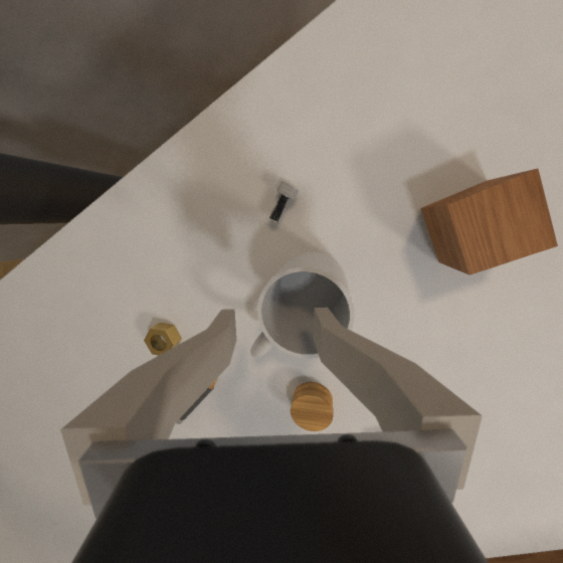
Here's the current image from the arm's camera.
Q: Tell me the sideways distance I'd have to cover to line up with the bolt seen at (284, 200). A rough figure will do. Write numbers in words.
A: nine millimetres right
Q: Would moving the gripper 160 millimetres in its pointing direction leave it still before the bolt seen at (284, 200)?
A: nope
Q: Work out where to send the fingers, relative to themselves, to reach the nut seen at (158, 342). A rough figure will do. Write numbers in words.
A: one hundred thirty-five millimetres left, then eighty millimetres down, then one hundred twenty-five millimetres forward
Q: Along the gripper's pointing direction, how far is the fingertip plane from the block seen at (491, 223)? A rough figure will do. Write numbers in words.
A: twenty-one millimetres
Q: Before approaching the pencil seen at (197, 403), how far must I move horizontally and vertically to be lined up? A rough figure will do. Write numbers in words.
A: ninety-three millimetres left, then one hundred fifty-four millimetres down
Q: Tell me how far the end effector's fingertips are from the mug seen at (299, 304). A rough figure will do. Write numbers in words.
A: ninety-nine millimetres
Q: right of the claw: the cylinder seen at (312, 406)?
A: yep
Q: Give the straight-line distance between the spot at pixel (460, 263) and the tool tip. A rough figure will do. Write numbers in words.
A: one hundred thirty-nine millimetres
